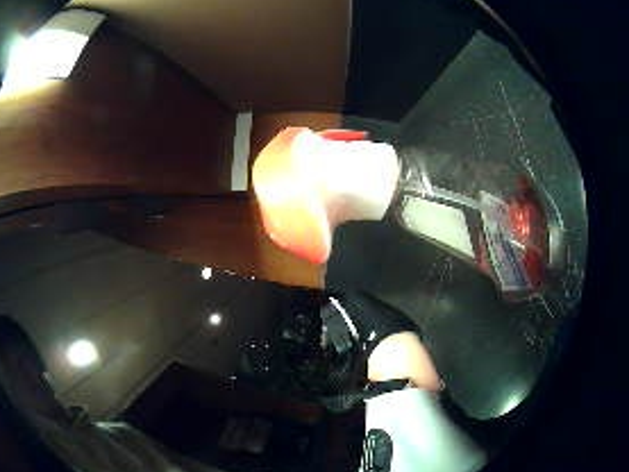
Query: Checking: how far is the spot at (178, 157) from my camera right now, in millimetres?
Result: Approx. 296 mm.
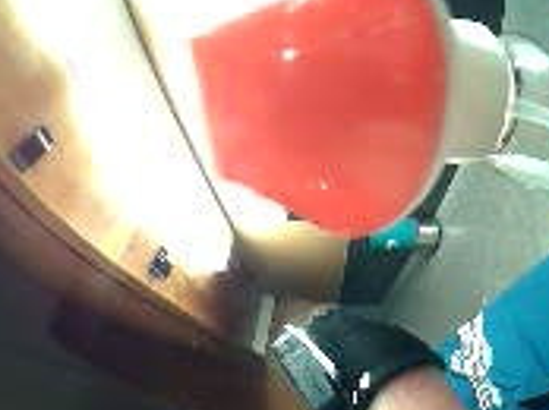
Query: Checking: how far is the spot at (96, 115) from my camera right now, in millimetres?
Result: Approx. 299 mm.
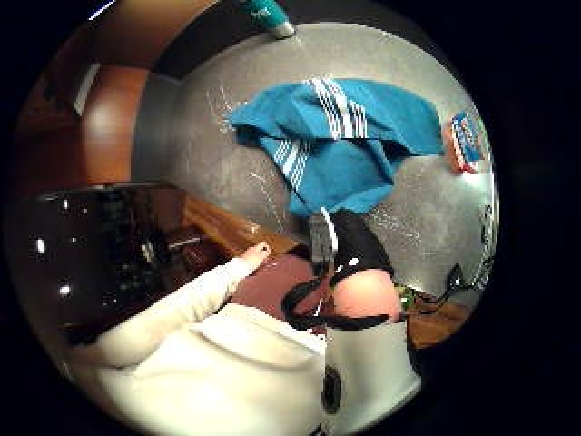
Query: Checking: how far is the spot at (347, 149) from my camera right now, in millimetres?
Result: Approx. 200 mm.
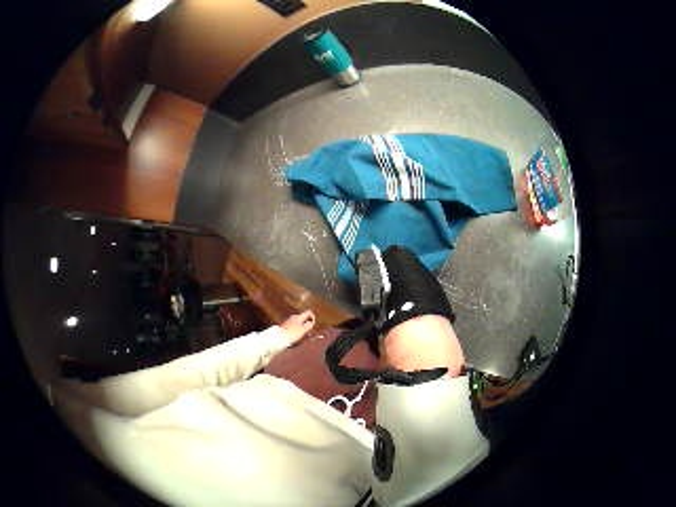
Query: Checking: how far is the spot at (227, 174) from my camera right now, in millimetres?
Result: Approx. 739 mm.
